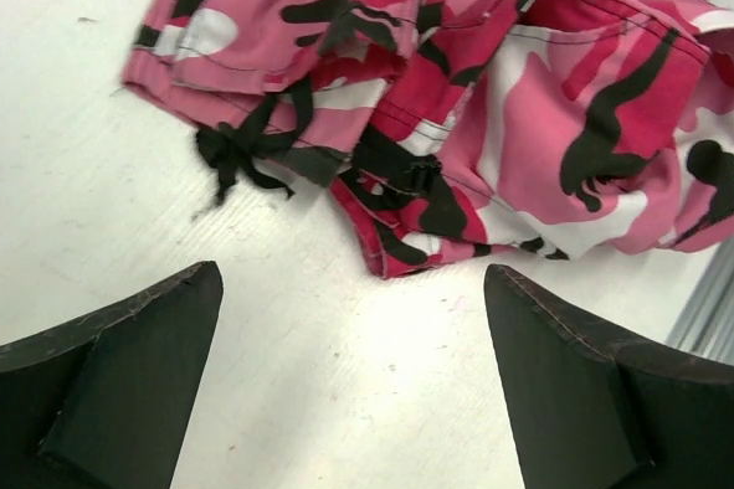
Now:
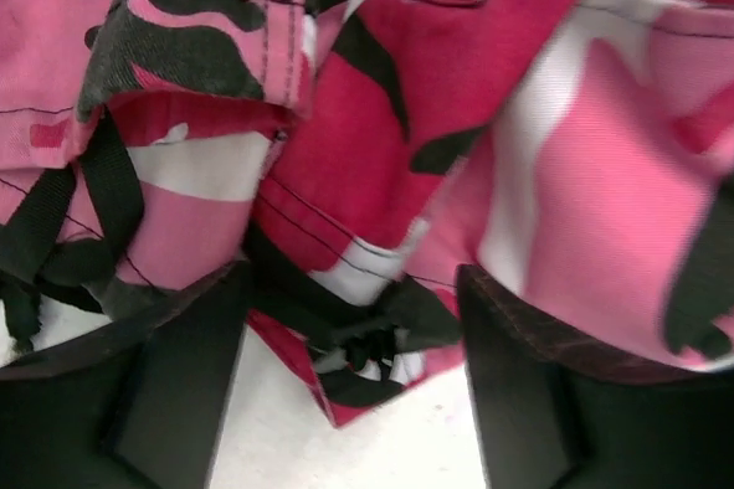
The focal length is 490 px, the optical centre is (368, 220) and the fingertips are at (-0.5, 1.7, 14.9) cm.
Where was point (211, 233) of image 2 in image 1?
[350, 124]
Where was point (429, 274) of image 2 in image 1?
[450, 174]
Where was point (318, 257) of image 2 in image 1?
[402, 132]
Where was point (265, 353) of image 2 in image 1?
[343, 236]
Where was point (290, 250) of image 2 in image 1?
[388, 132]
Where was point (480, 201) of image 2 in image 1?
[478, 138]
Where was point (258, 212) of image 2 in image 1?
[374, 118]
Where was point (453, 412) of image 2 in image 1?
[453, 306]
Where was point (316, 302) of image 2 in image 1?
[398, 156]
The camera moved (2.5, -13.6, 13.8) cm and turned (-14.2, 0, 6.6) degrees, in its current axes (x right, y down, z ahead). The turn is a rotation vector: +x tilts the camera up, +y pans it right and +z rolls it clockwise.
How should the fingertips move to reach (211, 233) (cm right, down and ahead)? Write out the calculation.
In image 1: (350, 124)
Lens distortion: small
Without the rotation = (350, 124) rotated by (14.2, 0, -6.6) degrees = (329, -8)
Shift in y = -8 - 233 = -241 px
Pixels from centre = -8 - 220 = -228 px
Depth = (focal length × move down - pixels from centre × move ahead) / shift = (490 × (-13.6) - (-228) × 13.8) / (-241) = (-6664 - (-3146.4)) / (-241) = -3517.6 / (-241) = 14.6 cm
Right of the camera = (x - centre x) × depth / focal length = (211 - 368) × 14.6 / 490 = -4.7 cm
Down from the camera = (y - centre y) × depth / focal length = (233 - 220) × 14.6 / 490 = 0.4 cm
From the fingertips = (right, down, depth) - fingertips = (-4.7, 0.4, 14.6) - (-0.5, 1.7, 14.9) = (-4.2, -1.3, -0.3) cm
Between the fingers? maybe
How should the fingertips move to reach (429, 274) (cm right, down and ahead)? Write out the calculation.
In image 1: (450, 174)
Lens distortion: small
Without the rotation = (450, 174) rotated by (14.2, 0, -6.6) degrees = (441, 36)
Shift in y = 36 - 274 = -238 px
Pixels from centre = 36 - 220 = -184 px
Depth = (focal length × move down - pixels from centre × move ahead) / shift = (490 × (-13.6) - (-184) × 13.8) / (-238) = (-6664 - (-2539.2)) / (-238) = -4124.8 / (-238) = 17.3 cm
Right of the camera = (x - centre x) × depth / focal length = (429 - 368) × 17.3 / 490 = 2.2 cm
Down from the camera = (y - centre y) × depth / focal length = (274 - 220) × 17.3 / 490 = 1.9 cm
From the fingertips = (right, down, depth) - fingertips = (2.2, 1.9, 17.3) - (-0.5, 1.7, 14.9) = (2.7, 0.2, 2.4) cm
Between the fingers? no
